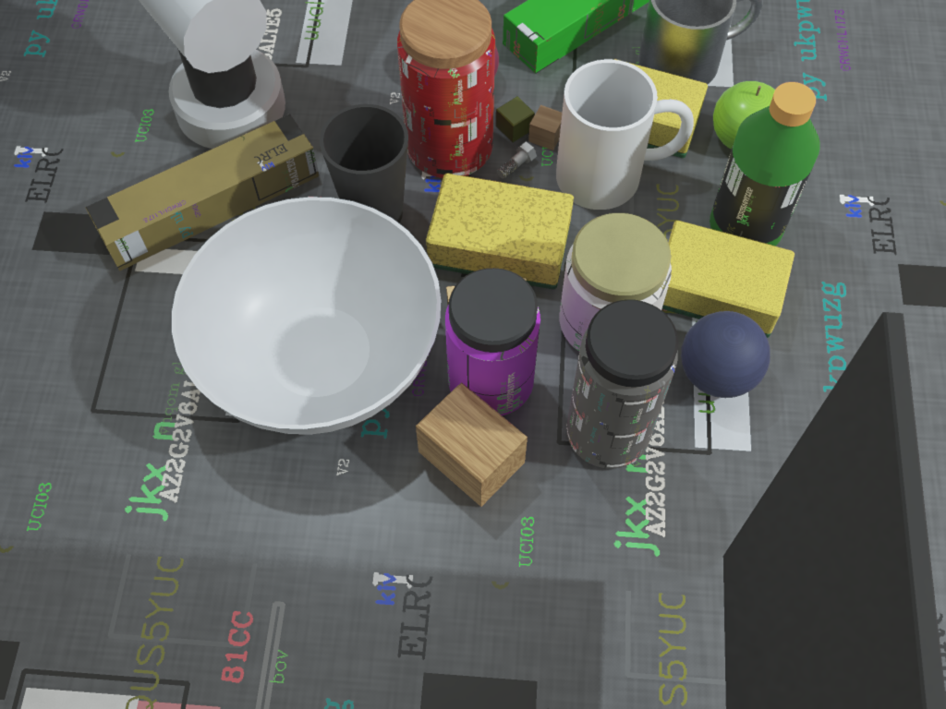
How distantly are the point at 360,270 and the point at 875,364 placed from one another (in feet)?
1.67

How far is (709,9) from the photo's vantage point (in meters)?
0.98

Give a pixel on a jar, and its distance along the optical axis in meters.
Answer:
(493, 337), 0.732 meters

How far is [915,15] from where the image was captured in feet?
3.38

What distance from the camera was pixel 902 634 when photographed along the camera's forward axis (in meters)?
0.38

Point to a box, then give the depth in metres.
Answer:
[203,191], 0.886 metres

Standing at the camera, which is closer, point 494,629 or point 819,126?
point 494,629

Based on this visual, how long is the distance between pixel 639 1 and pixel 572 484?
1.597ft

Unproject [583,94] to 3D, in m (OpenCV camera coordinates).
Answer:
(0.090, -0.213, 0.892)

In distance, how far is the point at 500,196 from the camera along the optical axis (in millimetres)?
884

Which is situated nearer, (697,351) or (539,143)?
(697,351)

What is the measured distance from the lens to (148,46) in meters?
1.01

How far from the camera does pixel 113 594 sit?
77.0cm

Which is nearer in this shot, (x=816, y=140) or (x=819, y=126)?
(x=816, y=140)

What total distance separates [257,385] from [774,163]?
1.387 feet

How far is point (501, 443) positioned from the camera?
0.77m

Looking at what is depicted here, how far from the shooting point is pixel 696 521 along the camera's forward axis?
2.607 feet

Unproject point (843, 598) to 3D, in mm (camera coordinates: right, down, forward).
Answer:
(153, 101, 450)

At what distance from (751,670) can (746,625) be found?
28 millimetres
